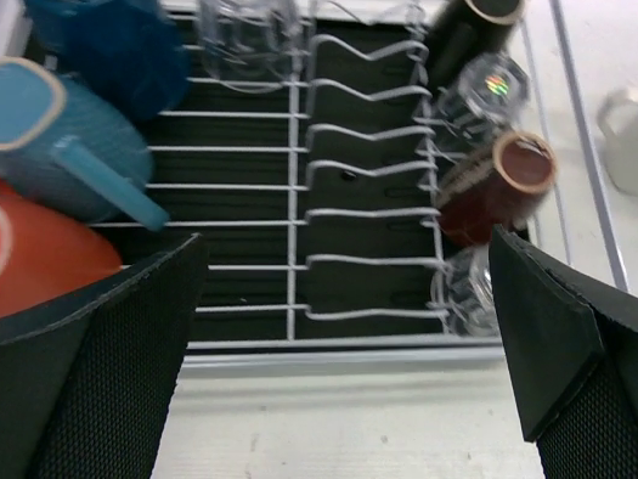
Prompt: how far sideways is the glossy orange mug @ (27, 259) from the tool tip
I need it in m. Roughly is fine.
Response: 0.16 m left.

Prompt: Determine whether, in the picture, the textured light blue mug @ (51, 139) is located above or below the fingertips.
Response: Above.

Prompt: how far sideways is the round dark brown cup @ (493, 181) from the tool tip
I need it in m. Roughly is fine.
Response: 0.08 m right.

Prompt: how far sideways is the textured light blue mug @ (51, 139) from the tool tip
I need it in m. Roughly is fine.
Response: 0.16 m left.

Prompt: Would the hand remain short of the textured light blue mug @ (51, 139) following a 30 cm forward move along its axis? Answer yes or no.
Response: No.

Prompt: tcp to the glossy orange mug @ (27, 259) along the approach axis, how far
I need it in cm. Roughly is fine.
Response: 5 cm.

